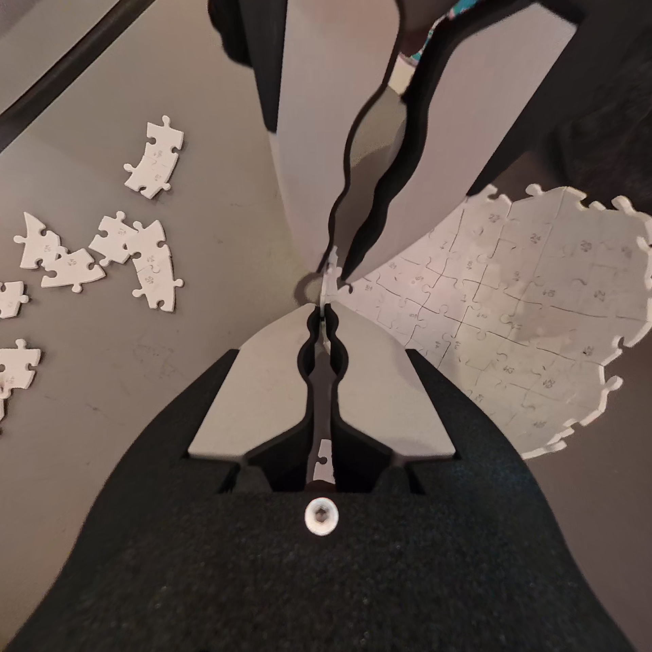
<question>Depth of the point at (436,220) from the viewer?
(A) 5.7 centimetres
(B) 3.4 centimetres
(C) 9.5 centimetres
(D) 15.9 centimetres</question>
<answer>(C) 9.5 centimetres</answer>
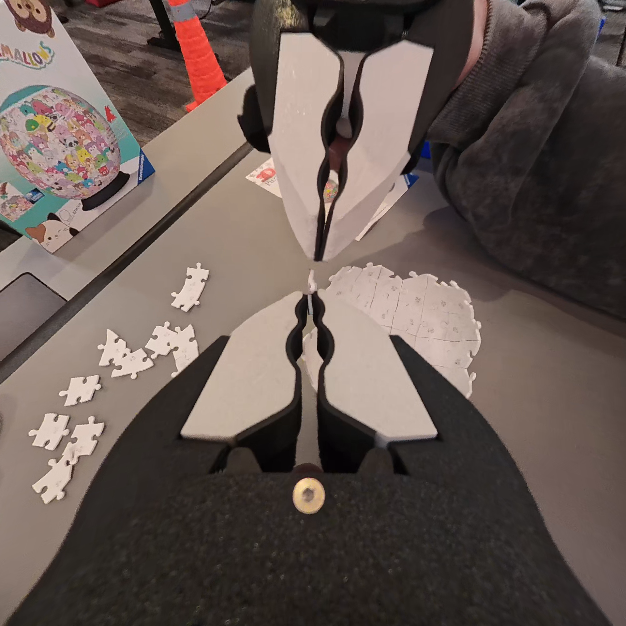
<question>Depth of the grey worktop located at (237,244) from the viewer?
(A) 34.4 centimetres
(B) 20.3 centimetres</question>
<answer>(A) 34.4 centimetres</answer>
